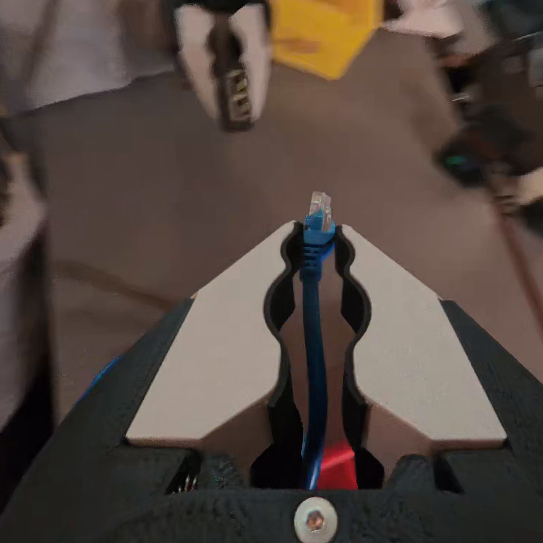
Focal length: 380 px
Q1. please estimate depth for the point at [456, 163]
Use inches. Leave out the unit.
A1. 20.2

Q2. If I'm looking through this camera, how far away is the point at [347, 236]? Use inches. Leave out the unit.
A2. 4.7

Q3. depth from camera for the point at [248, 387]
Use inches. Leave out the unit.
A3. 3.0

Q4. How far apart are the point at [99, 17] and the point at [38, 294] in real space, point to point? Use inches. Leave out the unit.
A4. 10.5

